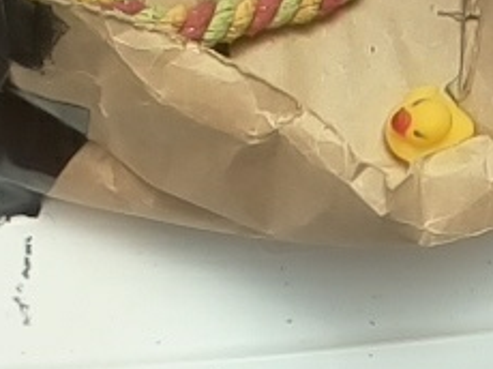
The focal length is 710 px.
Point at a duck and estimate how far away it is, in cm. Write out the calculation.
Pixel: (427, 123)
Opposite edges: (387, 141), (458, 105)
Size in pixels = sqrt((458 - 387)^2 + (141 - 105)^2) = 80 px
Actual size: about 3.2 cm
Depth = focal length * actual size / size in pixels = 710 * 3.2 / 80 = 28.4 cm
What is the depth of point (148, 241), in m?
0.289
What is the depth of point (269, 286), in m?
0.286
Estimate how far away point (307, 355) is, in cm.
28.3
